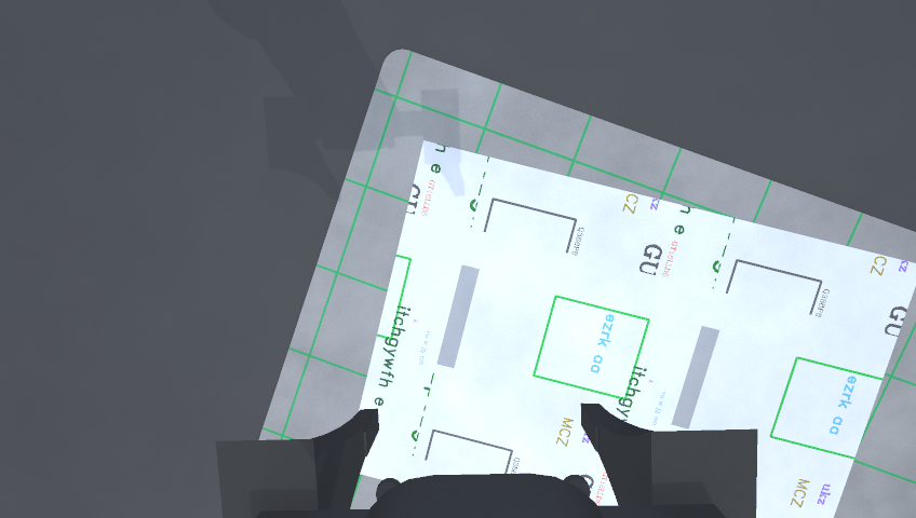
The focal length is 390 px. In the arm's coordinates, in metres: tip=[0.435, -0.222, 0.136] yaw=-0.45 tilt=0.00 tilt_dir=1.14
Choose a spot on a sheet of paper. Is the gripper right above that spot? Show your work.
Sheet of paper: at (620, 331)
Spot straight below the gripper: (475, 327)
Offset right in the picture ≈ 0.087 m
Offset up in the picture ≈ -0.005 m
Picture right, in the arm's axes = (cos(yaw), sin(yaw)) = (cos(-0.45), sin(-0.45)) = (0.900, -0.435)
Picture up, in the arm's axes = (-sin(yaw), cos(yaw)) = (0.435, 0.900)
Move = offset right · picture right + offset up · picture up = 0.087 · (0.900, -0.435) + (-0.005) · (0.435, 0.900) = (0.076, -0.042) m
Target = tip + move = (0.435, -0.222) + (0.076, -0.042) = (0.511, -0.264) m
Length of the move = √(0.076² + (-0.042)²) = 0.087 m
Lined up (within 0.02 m)? 0.087 ≥ 0.02, so no
